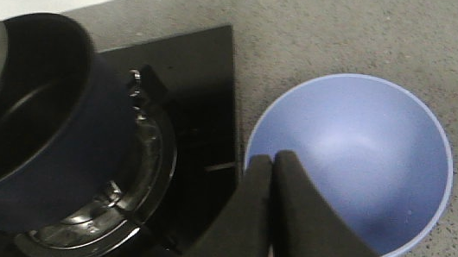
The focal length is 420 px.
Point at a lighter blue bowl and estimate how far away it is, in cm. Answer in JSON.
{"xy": [372, 147], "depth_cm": 37.6}
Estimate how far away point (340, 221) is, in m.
0.080
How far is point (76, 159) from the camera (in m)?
0.306
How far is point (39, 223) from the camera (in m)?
0.321
